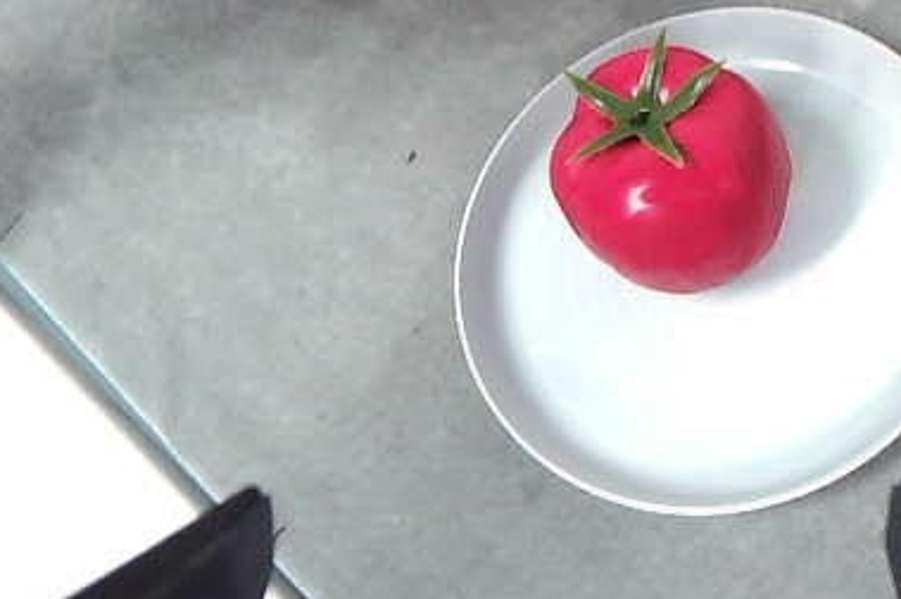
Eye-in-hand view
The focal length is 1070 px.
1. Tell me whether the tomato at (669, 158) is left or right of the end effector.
Right
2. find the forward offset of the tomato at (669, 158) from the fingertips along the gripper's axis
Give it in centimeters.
Approx. 20.8 cm
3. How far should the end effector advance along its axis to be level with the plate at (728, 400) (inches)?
Approx. 8.5 in
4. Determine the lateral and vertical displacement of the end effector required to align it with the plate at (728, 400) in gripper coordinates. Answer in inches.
Right: 2.0 in, down: 4.0 in
